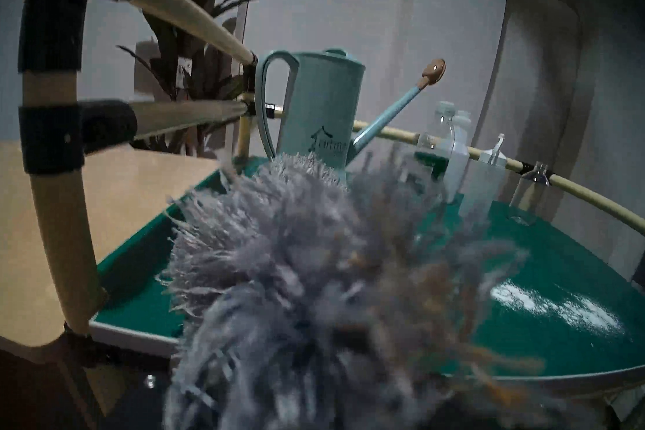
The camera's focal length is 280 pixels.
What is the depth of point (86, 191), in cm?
39.8
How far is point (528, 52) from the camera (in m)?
1.35
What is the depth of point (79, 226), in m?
0.14
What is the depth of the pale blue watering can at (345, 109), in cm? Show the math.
Physical span ≈ 15.8 cm
Edge pixels: (340, 170), (351, 57)
Apparent span = √((351 - 340)² + (170 - 57)²) = 114 px
Distance from the camera = focal length · physical span / apparent span = 280 · 15.8 / 114 = 38.8 cm
